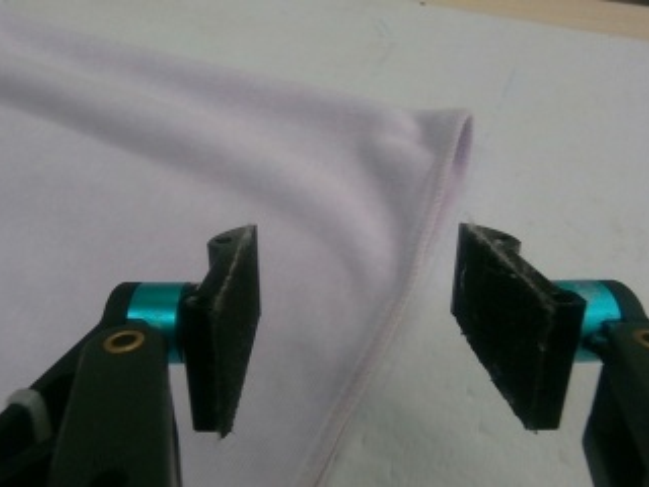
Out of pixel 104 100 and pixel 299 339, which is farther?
pixel 104 100

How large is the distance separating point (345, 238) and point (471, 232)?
0.091m

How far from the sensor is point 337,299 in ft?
0.558

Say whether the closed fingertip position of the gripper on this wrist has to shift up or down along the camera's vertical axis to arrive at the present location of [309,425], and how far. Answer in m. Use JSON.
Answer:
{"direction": "down", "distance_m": 0.054}

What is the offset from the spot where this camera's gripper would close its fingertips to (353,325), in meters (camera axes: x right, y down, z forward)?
(0.005, 0.024, 0.051)

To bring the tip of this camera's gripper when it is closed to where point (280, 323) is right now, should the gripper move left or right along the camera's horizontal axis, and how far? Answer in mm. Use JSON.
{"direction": "left", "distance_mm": 22}

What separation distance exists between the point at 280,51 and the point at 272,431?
0.214 m

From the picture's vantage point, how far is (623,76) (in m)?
0.227

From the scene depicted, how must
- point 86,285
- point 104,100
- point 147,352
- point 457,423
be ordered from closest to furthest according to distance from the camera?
point 147,352, point 457,423, point 86,285, point 104,100

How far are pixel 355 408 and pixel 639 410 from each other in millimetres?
100

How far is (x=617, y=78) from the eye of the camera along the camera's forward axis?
227 millimetres

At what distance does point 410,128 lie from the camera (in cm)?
21.8

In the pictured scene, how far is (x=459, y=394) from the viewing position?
14.8 cm

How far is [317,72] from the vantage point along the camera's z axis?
0.249 metres

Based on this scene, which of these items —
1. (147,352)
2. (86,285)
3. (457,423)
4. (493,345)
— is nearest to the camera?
(147,352)

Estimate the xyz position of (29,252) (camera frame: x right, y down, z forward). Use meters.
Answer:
(-0.134, 0.004, 0.195)

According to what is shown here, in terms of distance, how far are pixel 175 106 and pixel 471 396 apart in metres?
0.207

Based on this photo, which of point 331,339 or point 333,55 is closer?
point 331,339

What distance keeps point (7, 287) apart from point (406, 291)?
0.169 metres

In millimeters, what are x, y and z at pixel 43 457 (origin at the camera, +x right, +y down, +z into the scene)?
(-35, 26, 53)

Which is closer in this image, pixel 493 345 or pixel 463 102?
pixel 493 345

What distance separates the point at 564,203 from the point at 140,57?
0.254 metres

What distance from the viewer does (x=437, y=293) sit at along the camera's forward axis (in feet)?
0.553

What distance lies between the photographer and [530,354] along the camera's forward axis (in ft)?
0.248

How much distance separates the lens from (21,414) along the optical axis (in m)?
0.060

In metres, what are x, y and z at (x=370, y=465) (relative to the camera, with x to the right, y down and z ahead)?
(0.014, 0.069, 0.138)

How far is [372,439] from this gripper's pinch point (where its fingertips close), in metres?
0.064
